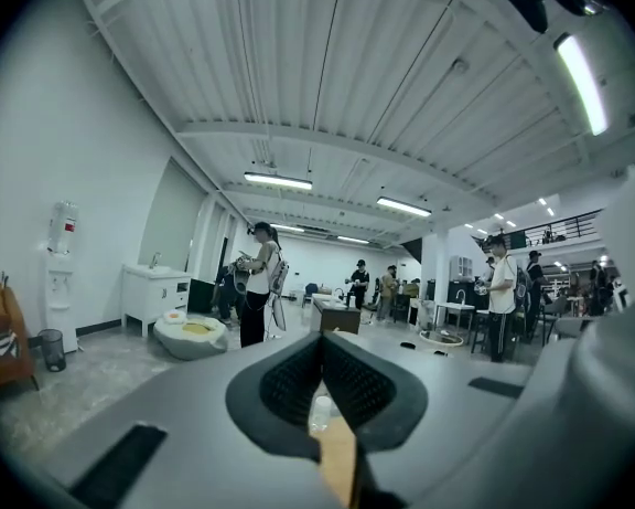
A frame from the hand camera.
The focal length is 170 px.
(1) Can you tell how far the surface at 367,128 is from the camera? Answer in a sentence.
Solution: The photo places the surface at 367,128 at a depth of 1.69 metres.
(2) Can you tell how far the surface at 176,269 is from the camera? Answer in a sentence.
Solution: The photo places the surface at 176,269 at a depth of 2.82 metres.
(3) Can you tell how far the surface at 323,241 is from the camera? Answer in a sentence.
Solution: The photo places the surface at 323,241 at a depth of 5.32 metres.
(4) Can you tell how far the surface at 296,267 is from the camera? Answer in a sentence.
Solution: The photo places the surface at 296,267 at a depth of 5.17 metres.
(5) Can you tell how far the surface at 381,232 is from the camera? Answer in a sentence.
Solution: The photo places the surface at 381,232 at a depth of 5.15 metres.
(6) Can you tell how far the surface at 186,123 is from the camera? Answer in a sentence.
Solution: The photo places the surface at 186,123 at a depth of 1.63 metres.
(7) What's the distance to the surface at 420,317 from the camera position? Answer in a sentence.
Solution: Along the camera's viewing axis, the surface at 420,317 is 3.51 metres out.
